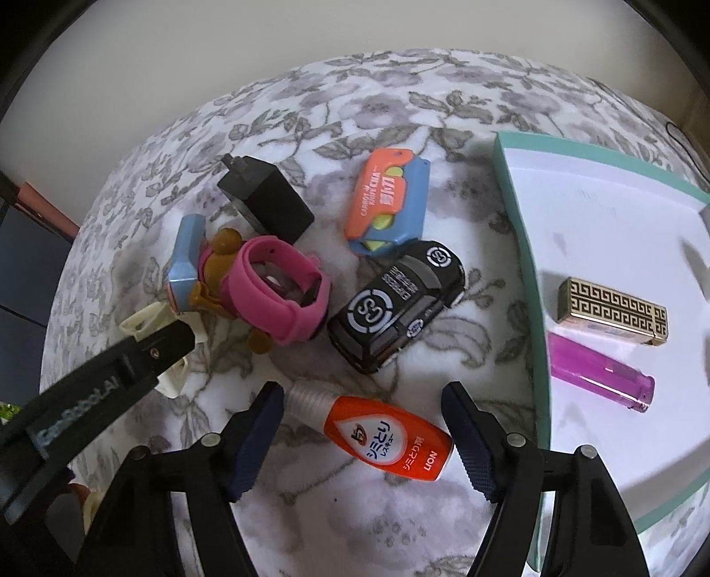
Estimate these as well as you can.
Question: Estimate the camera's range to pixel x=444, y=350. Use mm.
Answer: Its depth is about 124 millimetres.

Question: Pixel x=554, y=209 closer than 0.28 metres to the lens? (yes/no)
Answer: Yes

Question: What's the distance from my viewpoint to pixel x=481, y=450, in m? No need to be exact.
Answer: It's roughly 0.07 metres from the lens.

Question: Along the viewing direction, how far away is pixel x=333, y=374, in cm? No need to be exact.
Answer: Estimated at 13 centimetres.

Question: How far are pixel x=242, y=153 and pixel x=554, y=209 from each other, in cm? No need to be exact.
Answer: ~27 centimetres

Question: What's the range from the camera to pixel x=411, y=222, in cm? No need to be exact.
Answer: 13 centimetres.

